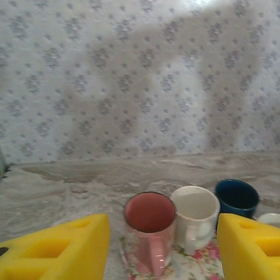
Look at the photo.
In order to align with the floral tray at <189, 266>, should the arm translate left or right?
Right.
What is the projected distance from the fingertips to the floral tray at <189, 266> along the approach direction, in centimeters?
20.5 centimeters.
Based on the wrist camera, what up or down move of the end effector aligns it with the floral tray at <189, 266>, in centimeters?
Down: 31.2 centimeters.
